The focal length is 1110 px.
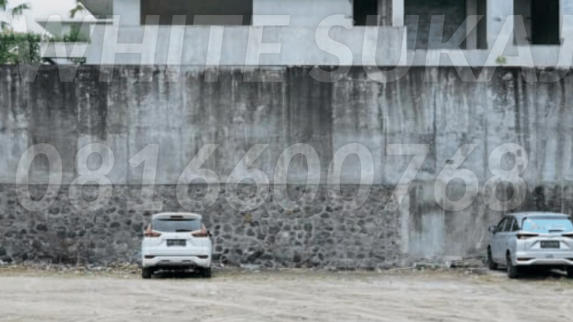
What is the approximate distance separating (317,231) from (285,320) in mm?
9693

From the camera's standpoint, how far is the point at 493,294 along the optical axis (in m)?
20.3

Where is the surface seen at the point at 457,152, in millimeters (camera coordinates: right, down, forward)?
(4033, -207, 26341)

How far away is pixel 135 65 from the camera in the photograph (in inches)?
1030

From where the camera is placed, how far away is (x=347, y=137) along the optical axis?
86.1 ft

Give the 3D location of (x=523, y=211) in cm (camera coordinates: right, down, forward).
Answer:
(556, 118, 2618)

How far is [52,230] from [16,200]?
109cm

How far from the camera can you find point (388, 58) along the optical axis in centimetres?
2880

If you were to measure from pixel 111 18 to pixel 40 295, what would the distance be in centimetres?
2016

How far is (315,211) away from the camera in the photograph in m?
26.1

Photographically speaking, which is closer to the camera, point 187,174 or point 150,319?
point 150,319

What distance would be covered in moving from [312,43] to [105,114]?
6026 mm

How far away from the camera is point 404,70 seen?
86.5 ft

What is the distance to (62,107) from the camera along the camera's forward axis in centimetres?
2614

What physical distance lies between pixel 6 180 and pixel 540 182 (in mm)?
12563

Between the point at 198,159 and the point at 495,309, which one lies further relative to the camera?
the point at 198,159

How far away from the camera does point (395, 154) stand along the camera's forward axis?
86.1ft

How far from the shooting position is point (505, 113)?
2648 centimetres

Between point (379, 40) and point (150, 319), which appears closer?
point (150, 319)

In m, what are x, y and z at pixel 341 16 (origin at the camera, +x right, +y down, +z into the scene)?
(1.78, -4.73, 36.15)

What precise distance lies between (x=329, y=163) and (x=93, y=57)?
26.1 feet
